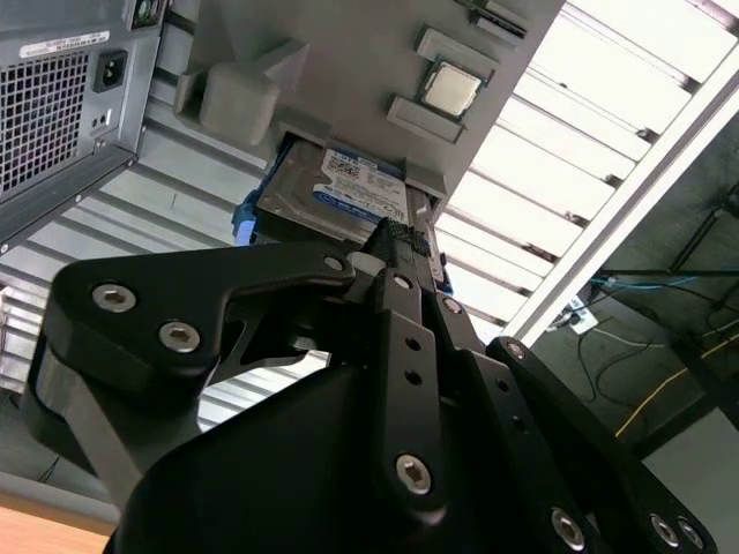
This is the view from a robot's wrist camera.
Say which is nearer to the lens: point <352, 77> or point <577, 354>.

Point <352, 77>.

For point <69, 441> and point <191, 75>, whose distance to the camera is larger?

Point <191, 75>.

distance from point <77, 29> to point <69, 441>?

8.8 inches.

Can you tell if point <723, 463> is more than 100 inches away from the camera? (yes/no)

No.

